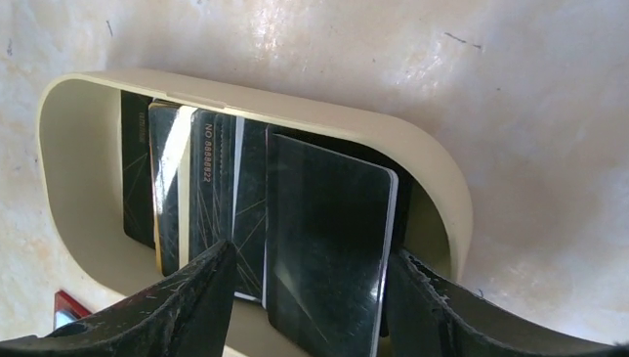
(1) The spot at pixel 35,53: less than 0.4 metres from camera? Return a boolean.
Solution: True
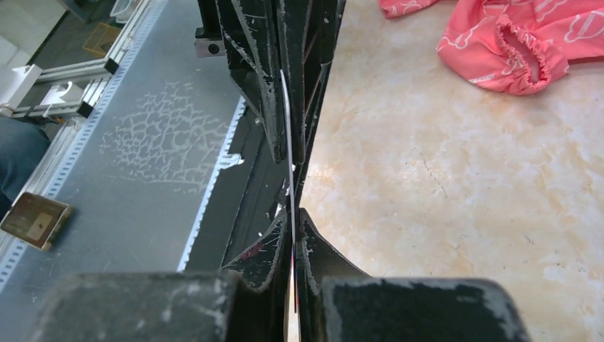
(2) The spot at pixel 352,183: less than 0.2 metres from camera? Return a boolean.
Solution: False
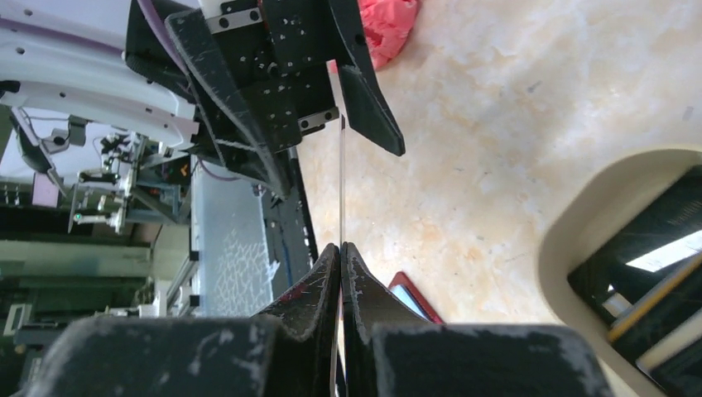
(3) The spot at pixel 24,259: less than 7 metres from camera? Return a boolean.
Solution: True
